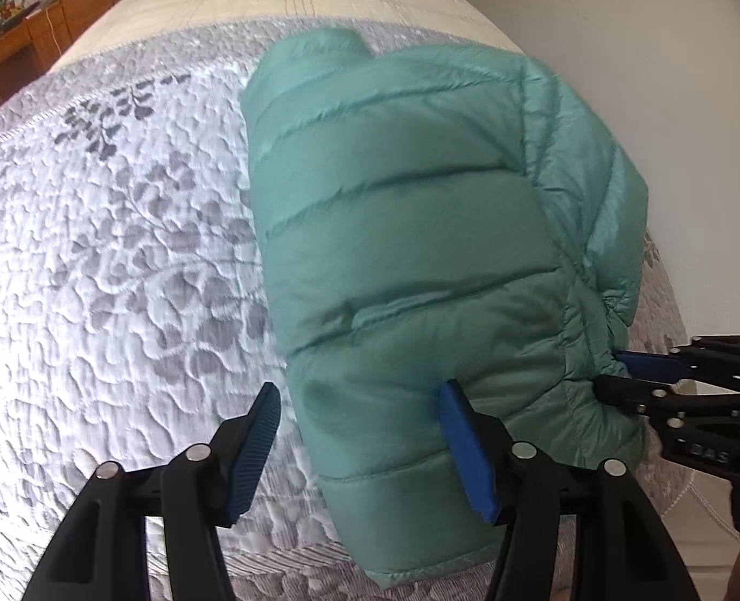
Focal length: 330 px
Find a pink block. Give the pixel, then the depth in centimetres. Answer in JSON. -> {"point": null, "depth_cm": null}
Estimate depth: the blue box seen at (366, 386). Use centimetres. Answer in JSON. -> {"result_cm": null}
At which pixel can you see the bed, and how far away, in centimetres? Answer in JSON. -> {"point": [90, 285], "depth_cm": 18.4}
